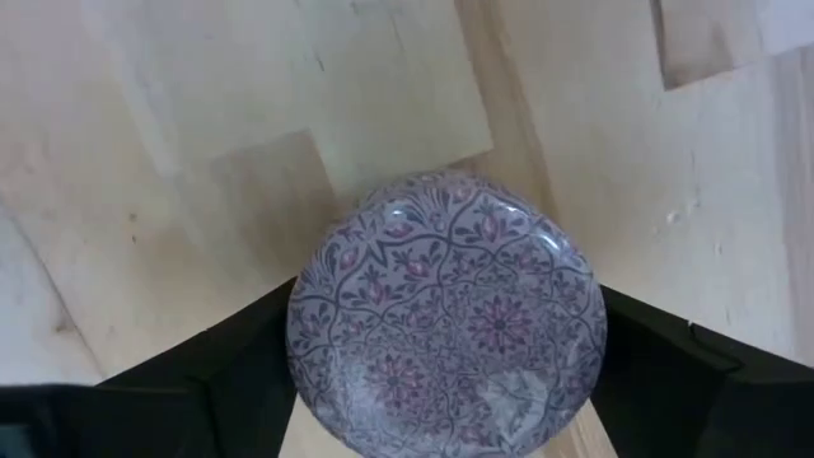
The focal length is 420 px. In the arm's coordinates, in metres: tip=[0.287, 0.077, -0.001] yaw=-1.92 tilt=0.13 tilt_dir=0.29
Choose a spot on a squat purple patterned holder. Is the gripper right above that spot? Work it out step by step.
Squat purple patterned holder: pixel (448, 326)
Where the gripper would land: (443, 299)
Error right in the picture ≈ 0.000 m
Error up in the picture ≈ 0.008 m, ignoring height (the point only appears below the landing spot because of the viewpoint)
Picture right, in the arm's axes = (cos(yaw), sin(yaw)) = (cos(-1.92), sin(-1.92)) = (-0.342, -0.940)
Picture up, in the arm's axes = (-sin(yaw), cos(yaw)) = (0.940, -0.342)
Move = error right × picture right + error up × picture up = 0.000 × (-0.342, -0.940) + 0.008 × (0.940, -0.342) = (0.008, -0.003) m
Goal = tip + move = (0.287, 0.077) + (0.008, -0.003) = (0.295, 0.074) m
Length of the move = √(0.008² + (-0.003)²) = 0.009 m
Lined up (within 0.02 m)? 0.009 < 0.02, so yes
